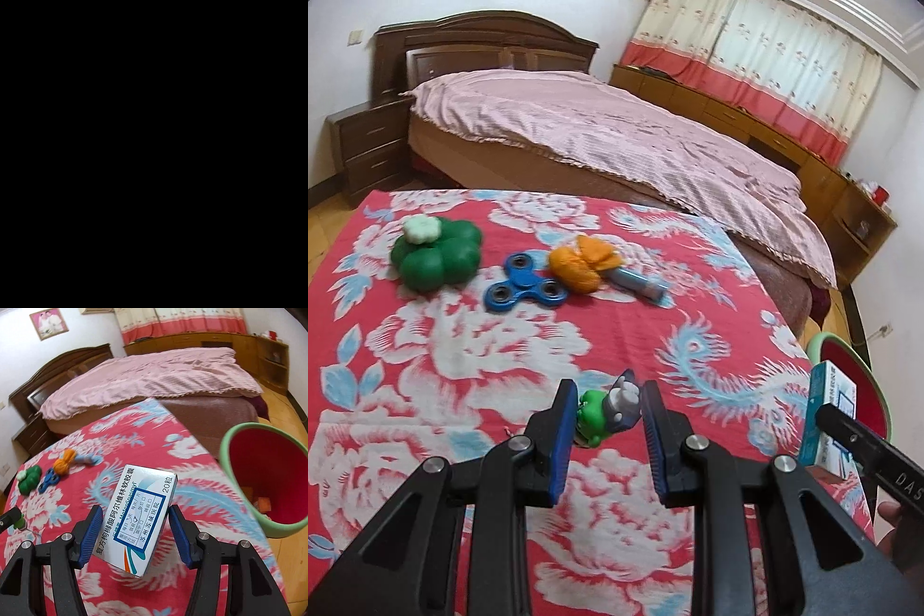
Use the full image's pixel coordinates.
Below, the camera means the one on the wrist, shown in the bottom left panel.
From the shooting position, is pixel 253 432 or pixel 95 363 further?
pixel 95 363

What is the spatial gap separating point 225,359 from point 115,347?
2.614 meters

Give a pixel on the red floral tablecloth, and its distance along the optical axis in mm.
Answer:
[83,488], 238 mm

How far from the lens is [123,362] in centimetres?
177.3

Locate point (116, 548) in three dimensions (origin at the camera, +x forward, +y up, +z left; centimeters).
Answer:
(9.6, -6.6, 2.8)

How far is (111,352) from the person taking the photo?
2.234m

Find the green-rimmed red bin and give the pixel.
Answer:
(275, 478)

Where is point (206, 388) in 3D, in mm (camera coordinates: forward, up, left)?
(552, 320, -235)

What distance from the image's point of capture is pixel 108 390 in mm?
847

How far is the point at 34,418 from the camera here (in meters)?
1.198

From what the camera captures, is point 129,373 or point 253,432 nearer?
point 253,432

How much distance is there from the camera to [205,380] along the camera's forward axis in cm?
55.6

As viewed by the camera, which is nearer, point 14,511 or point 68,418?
point 14,511

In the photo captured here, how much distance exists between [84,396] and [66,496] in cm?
100.6

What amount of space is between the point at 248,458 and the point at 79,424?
1.160 meters

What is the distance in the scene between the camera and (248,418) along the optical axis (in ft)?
1.709

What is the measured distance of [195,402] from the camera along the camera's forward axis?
585 mm

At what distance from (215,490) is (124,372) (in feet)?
4.760

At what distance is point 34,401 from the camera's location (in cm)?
125.4
